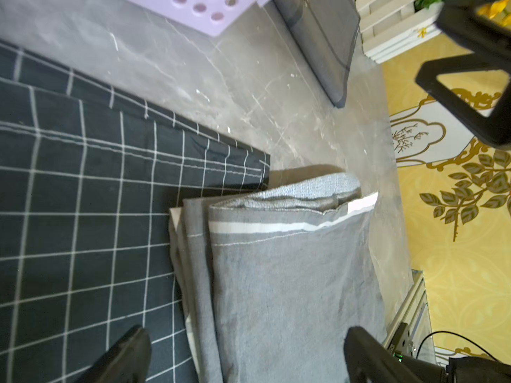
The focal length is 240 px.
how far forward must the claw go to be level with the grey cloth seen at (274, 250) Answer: In the gripper's forward direction, the gap from the tips to the grey cloth seen at (274, 250) measures 8.5 cm.
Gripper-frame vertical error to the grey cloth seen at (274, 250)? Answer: The TCP, moving up or down in the gripper's frame to center on the grey cloth seen at (274, 250), needs to go 2.3 cm down.
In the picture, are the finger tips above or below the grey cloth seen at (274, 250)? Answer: In the picture, the finger tips are below the grey cloth seen at (274, 250).
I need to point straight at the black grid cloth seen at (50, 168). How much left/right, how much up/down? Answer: The horizontal and vertical correction to target the black grid cloth seen at (50, 168) is 8.6 cm to the left and 5.4 cm up.
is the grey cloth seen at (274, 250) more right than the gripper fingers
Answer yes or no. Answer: Yes.
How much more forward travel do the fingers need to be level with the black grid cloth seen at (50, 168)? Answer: The along-axis distance from the fingertips to the black grid cloth seen at (50, 168) works out to 3.8 cm.
